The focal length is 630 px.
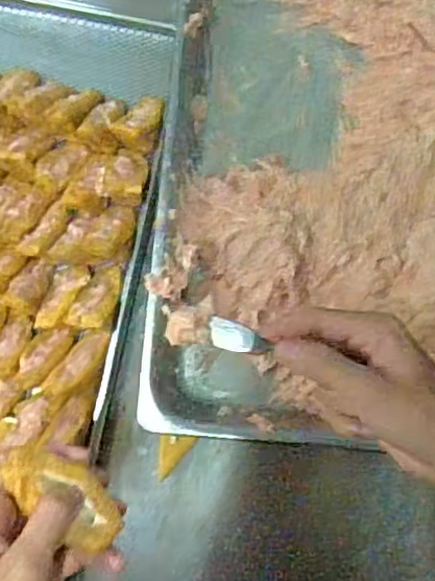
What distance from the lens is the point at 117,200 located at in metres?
0.64

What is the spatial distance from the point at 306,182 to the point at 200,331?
0.859 feet

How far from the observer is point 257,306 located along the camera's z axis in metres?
0.60

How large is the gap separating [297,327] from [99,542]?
7.17 inches

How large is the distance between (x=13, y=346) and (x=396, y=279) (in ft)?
1.19

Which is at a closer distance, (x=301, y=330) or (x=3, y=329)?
(x=301, y=330)

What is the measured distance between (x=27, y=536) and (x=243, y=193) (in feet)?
1.22

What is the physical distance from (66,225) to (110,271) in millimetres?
60

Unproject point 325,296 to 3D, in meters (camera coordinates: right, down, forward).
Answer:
(0.105, 0.006, 0.609)

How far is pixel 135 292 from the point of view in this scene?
61.7cm

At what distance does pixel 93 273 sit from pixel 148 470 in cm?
20.1

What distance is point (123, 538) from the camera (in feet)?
2.01

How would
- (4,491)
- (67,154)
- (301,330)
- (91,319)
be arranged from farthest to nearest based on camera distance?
(67,154)
(91,319)
(301,330)
(4,491)

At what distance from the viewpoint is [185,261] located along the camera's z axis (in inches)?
23.01

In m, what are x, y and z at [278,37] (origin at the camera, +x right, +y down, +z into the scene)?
(0.065, -0.267, 0.681)

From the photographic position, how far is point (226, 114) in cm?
64.9

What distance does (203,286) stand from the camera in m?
0.62

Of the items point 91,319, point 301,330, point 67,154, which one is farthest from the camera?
point 67,154

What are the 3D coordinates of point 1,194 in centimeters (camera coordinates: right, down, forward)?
(-21.1, -9.3, 64.0)

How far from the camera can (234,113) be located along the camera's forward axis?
2.129 ft

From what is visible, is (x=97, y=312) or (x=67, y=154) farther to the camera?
(x=67, y=154)

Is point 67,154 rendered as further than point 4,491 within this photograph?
Yes

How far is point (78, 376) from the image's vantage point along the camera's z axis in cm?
59.0
